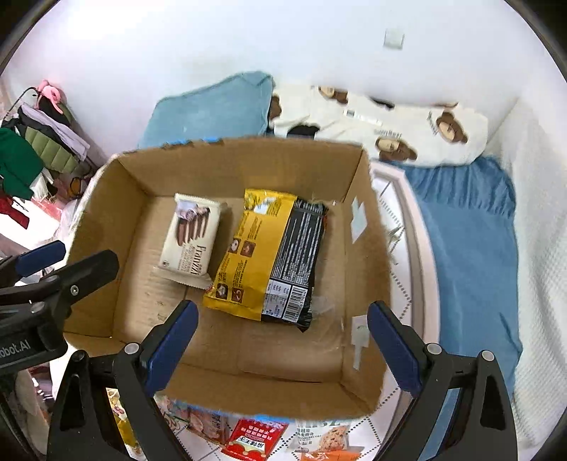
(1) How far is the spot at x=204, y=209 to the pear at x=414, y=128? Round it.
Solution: pear not found
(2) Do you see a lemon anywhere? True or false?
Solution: false
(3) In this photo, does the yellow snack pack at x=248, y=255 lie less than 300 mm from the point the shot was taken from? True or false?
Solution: true
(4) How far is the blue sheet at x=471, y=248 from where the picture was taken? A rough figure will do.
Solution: ~540 mm
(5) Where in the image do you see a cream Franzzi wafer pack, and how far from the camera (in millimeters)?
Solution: x=191, y=238, 247 mm
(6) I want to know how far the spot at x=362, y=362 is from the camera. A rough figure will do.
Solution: ~155 mm
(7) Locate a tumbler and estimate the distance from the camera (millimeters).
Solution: no tumbler in view
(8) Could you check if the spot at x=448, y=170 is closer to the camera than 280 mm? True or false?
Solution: false
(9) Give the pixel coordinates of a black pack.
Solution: x=298, y=262
